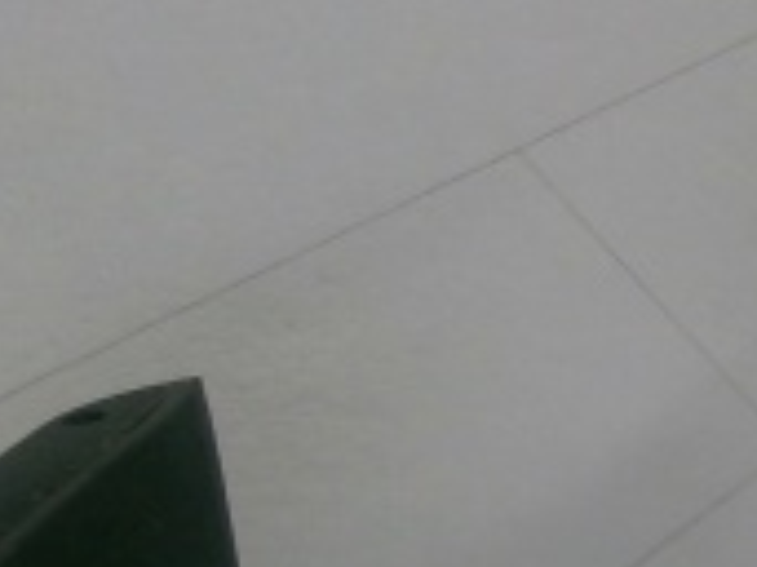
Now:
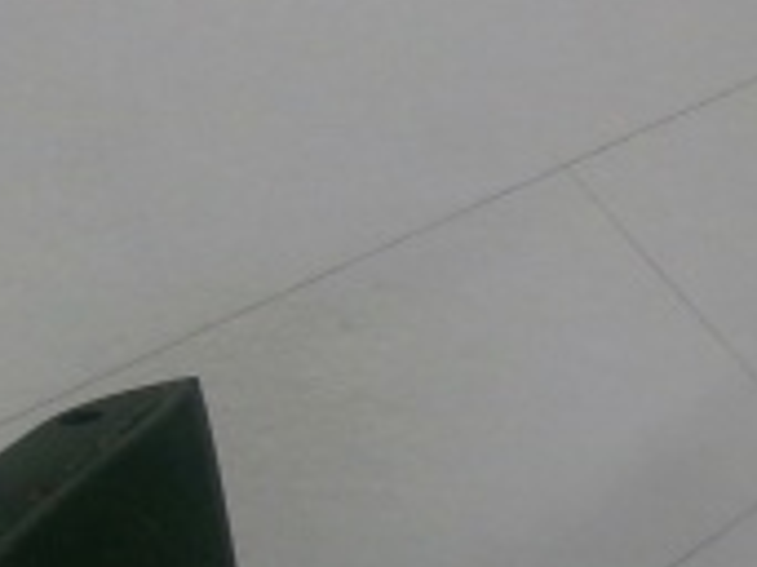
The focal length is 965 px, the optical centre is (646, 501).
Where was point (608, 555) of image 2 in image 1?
[568, 556]
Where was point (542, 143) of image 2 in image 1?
[493, 127]
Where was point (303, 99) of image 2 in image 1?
[241, 84]
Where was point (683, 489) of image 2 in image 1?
[645, 485]
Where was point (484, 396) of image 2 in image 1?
[437, 393]
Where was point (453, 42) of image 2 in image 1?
[399, 21]
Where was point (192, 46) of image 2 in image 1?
[122, 29]
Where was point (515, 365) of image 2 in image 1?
[469, 360]
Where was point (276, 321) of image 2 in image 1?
[217, 319]
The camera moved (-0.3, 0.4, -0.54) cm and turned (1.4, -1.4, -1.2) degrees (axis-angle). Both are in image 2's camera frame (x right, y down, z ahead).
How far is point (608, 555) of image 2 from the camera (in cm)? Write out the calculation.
Match in image 1: (568, 556)
Lens distortion: small
With the camera's turn undone = (568, 556) rotated by (-1.4, 1.4, 1.2) degrees = (590, 578)
Shift in y = 578 - 555 = 23 px
Pixels from centre = 578 - 501 = 77 px
Depth = (focal length * move down - pixels from centre * move ahead) / shift = (965 * 0.4 - 77 * (-0.54)) / 23 = (386 - (-41.58)) / 23 = 427.58 / 23 = 18.6 cm
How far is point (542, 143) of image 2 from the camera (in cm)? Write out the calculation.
Match in image 1: (493, 127)
Lens distortion: small
With the camera's turn undone = (493, 127) rotated by (-1.4, 1.4, 1.2) degrees = (526, 152)
Shift in x = 526 - 542 = -16 px
Pixels from centre = 526 - 646 = -120 px
Depth = (focal length * move right - pixels from centre * move ahead) / shift = (965 * (-0.3) - (-120) * (-0.54)) / (-16) = (-289.5 - 64.8) / (-16) = -354.3 / (-16) = 22.1 cm
